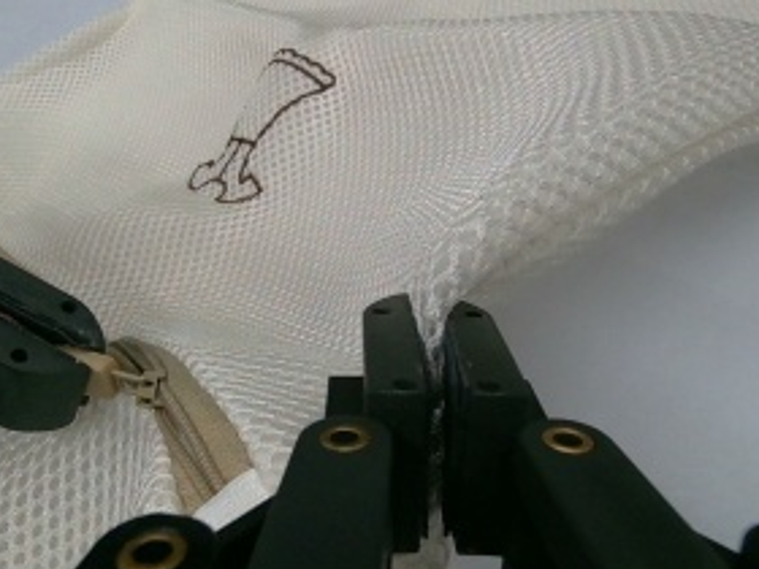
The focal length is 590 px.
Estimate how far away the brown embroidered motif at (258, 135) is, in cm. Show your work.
True size ≈ 7.0 cm
Edges: (215, 198), (311, 60)
Size in the image = sqrt((311 - 215)^2 + (198 - 60)^2) = 168 px
Depth = focal length * true size / size in the image = 590 * 7.0 / 168 = 24.6 cm
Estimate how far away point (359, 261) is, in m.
0.200
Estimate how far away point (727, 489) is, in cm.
14.2
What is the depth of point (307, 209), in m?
0.217
